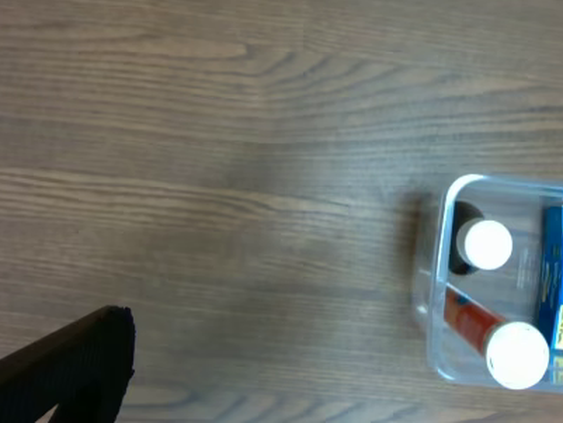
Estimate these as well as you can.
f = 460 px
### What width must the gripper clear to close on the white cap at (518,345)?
Approximately 3.3 cm

